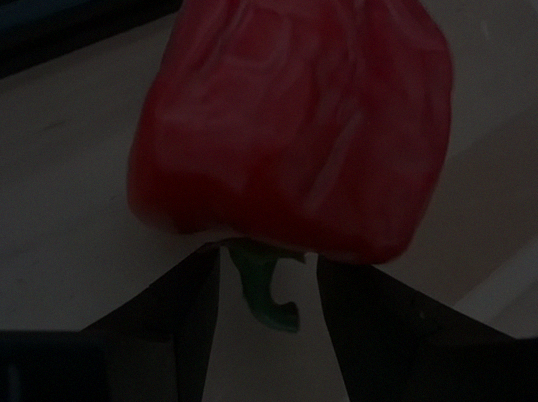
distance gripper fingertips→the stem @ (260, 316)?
around 2.3 cm
